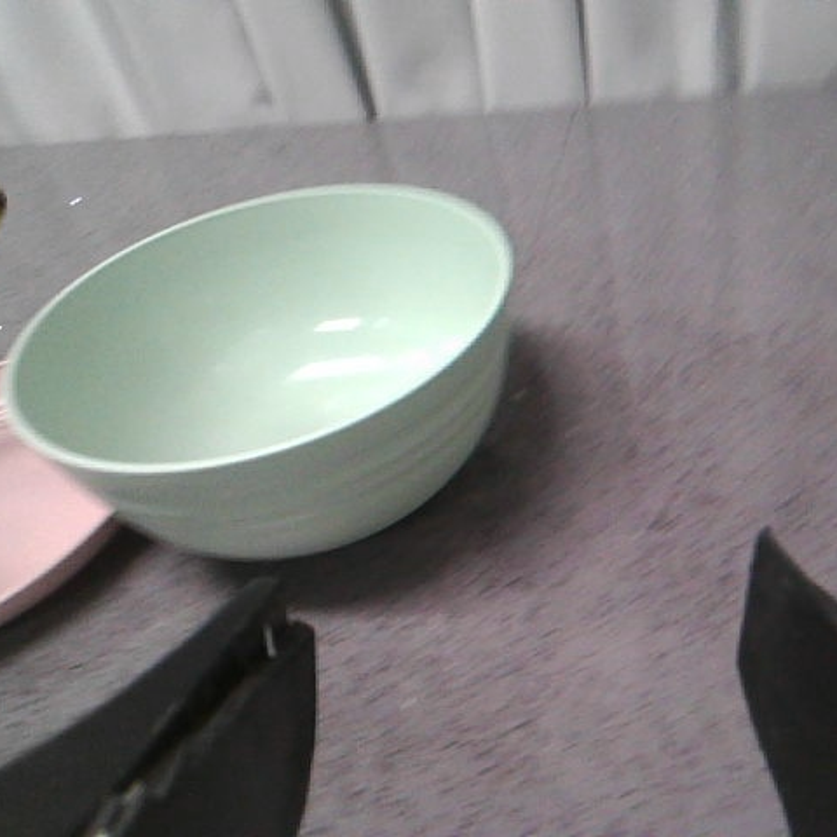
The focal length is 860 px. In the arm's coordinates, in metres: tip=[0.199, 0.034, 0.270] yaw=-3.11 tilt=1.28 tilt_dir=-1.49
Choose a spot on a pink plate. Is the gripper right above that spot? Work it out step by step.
Pink plate: at (27, 527)
Spot straight below the gripper: below the image
Gap right in the image ≈ -0.255 m
Gap up in the image ≈ 0.206 m
Image right, in the arm's axes = (cos(yaw), sin(yaw)) = (cos(-3.11), sin(-3.11)) = (-1.000, -0.032)
Image up, in the arm's axes = (-sin(yaw), cos(yaw)) = (0.032, -1.000)
Move = gap right × image right + gap up × image up = -0.255 × (-1.000, -0.032) + 0.206 × (0.032, -1.000) = (0.262, -0.198) m
Target = tip + move = (0.199, 0.034) + (0.262, -0.198) = (0.461, -0.164) m
Length of the move = √(0.262² + (-0.198)²) = 0.328 m
Lined up (within 0.02 m)? 0.328 ≥ 0.02, so no
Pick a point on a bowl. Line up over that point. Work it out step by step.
Bowl: at (267, 379)
Spot straight below the gripper: below the image
Gap right in the image ≈ -0.148 m
Gap up in the image ≈ 0.272 m
Image right, in the arm's axes = (cos(yaw), sin(yaw)) = (cos(-3.11), sin(-3.11)) = (-1.000, -0.032)
Image up, in the arm's axes = (-sin(yaw), cos(yaw)) = (0.032, -1.000)
Move = gap right × image right + gap up × image up = -0.148 × (-1.000, -0.032) + 0.272 × (0.032, -1.000) = (0.157, -0.267) m
Target = tip + move = (0.199, 0.034) + (0.157, -0.267) = (0.356, -0.233) m
Length of the move = √(0.157² + (-0.267)²) = 0.310 m
Lined up already (within 0.02 m)? 0.310 ≥ 0.02, so no
